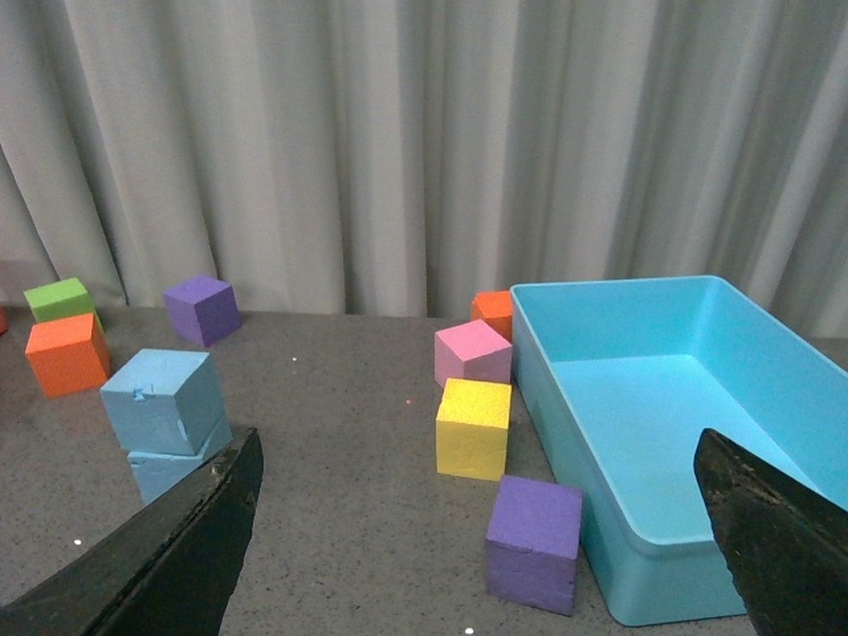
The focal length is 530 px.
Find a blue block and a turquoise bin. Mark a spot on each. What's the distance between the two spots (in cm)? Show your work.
Blue block: pixel (163, 400), depth ~ 37.2 cm
Turquoise bin: pixel (631, 365), depth ~ 60.2 cm
Offset across the image ~ 42.2 cm
Depth offset = 60.2 - 37.2 = 23.0 cm
Straight-line distance = sqrt(offset across the image**2 + depth offset**2) = sqrt(42.2**2 + 23.0**2) = 48.1 cm
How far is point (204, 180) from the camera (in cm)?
65.0
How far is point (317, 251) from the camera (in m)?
0.667
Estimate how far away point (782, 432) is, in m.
0.478
